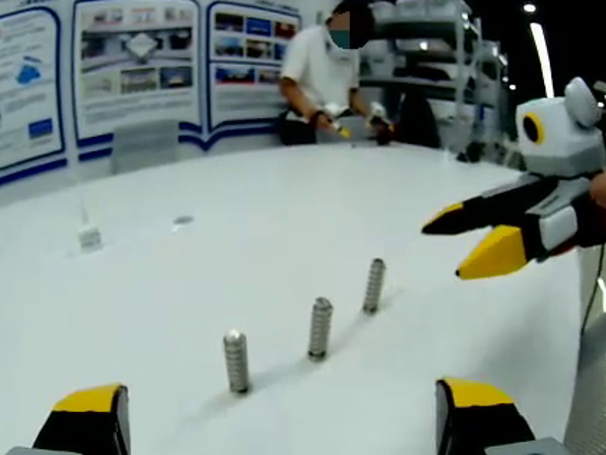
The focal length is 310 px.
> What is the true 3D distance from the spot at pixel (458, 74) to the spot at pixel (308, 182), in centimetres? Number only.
184.1
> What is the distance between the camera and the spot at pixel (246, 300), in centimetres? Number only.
31.2
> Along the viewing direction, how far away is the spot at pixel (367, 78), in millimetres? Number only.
2463
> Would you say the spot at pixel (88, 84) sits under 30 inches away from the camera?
No
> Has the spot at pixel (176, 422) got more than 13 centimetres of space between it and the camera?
Yes
